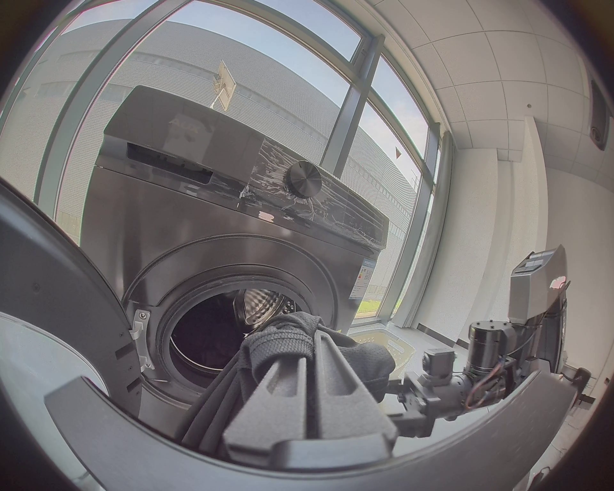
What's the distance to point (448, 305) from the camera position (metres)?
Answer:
1.651 metres
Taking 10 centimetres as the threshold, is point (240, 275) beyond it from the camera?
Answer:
Yes
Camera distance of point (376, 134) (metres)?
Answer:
1.198 metres
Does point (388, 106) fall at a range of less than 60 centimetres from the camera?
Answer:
No
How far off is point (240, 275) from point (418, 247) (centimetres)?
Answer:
219.0 centimetres
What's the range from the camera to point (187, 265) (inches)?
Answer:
7.8 inches
